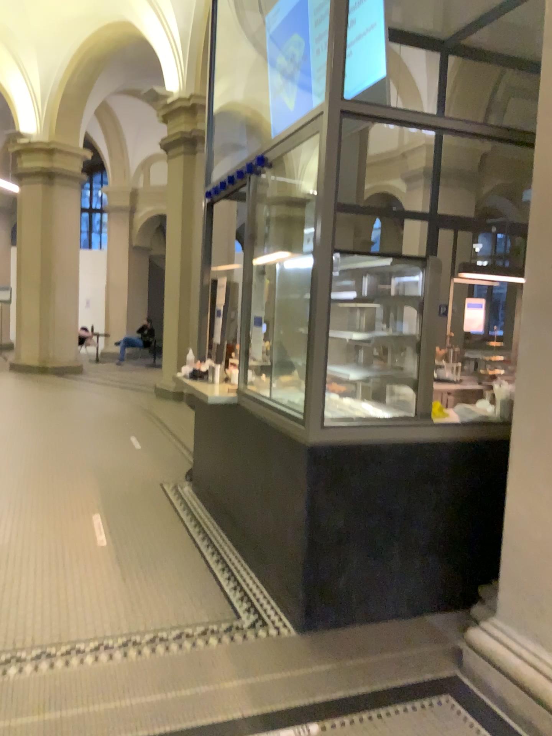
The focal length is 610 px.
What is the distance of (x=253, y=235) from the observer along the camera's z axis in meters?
3.94

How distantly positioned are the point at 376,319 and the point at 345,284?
0.97 feet

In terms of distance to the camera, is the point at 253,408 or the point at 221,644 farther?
the point at 253,408

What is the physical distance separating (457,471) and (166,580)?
1708mm

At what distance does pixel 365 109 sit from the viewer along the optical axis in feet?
9.63

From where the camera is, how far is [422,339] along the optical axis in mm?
3309

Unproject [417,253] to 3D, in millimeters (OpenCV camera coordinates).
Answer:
(762, -573, 3289)

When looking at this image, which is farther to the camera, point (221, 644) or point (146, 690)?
point (221, 644)

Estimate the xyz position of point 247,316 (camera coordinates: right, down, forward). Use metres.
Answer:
(-0.18, -0.28, 3.98)

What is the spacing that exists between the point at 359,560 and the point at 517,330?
1.39 meters

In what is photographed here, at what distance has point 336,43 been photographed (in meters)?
2.82

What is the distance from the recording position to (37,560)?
359cm

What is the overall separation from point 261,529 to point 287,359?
4.26 feet

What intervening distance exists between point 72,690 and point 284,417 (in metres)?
1.54

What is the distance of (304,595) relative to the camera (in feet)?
9.97

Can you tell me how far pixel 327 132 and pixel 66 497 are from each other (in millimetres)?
3337

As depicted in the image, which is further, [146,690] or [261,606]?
[261,606]

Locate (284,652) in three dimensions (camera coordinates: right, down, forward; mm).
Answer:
(44, 1321, 2768)

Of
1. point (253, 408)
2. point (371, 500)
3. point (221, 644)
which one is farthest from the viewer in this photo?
point (253, 408)

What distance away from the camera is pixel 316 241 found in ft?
9.47

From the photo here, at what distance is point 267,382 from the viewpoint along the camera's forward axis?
3.95 metres

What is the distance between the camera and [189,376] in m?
4.28

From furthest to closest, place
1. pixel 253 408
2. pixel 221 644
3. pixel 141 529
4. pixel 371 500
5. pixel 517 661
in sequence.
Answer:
pixel 141 529 > pixel 253 408 > pixel 371 500 > pixel 221 644 > pixel 517 661
